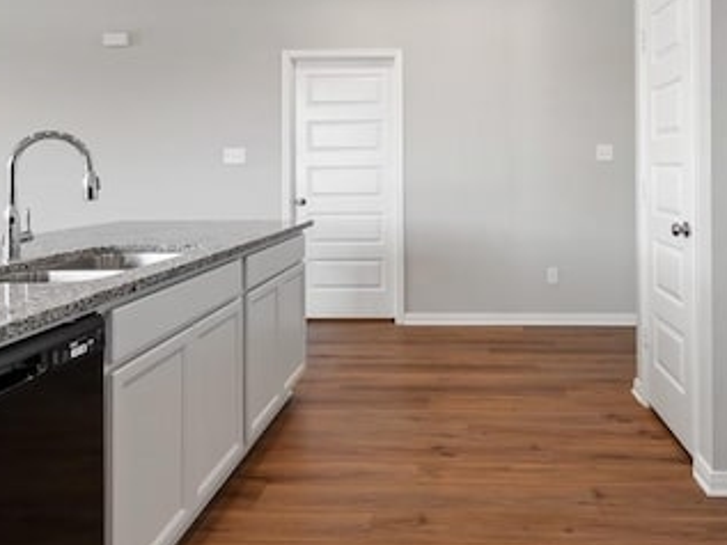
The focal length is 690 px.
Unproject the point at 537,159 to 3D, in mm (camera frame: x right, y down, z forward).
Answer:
(1282, -835, 4873)

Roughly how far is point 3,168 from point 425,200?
3.25 meters

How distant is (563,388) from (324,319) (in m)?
2.28

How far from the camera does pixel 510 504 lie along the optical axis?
2.40m

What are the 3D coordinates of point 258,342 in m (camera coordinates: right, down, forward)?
(-0.40, 0.26, 2.83)

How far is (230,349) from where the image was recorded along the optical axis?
2.51 meters

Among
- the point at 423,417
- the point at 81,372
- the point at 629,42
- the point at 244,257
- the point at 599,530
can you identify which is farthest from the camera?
the point at 629,42

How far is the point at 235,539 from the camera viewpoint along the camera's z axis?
2.30 m

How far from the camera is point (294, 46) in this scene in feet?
16.7

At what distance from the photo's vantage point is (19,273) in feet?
7.03

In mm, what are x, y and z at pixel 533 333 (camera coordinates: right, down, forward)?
(1199, 414, 4798)

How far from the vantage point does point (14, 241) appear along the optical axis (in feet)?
7.36

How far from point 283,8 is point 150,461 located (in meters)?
4.01

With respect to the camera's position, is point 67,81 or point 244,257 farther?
point 67,81

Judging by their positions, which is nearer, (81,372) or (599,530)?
(81,372)

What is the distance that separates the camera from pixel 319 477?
2708 millimetres

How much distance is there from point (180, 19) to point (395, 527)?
14.0ft

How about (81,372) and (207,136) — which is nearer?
(81,372)

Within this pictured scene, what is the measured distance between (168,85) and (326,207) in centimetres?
151

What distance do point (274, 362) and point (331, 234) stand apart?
2351 mm

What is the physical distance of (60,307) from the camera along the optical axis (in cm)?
146

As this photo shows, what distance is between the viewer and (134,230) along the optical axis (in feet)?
10.5

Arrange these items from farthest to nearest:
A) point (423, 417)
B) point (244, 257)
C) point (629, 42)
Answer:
point (629, 42), point (423, 417), point (244, 257)
